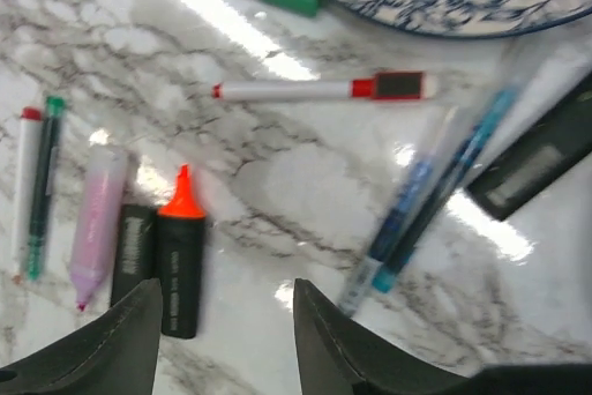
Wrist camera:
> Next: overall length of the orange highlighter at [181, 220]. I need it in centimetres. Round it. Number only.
10
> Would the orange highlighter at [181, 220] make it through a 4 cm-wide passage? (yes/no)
yes
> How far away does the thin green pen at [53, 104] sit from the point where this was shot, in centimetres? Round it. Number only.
27
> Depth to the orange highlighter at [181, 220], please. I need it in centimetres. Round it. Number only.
25
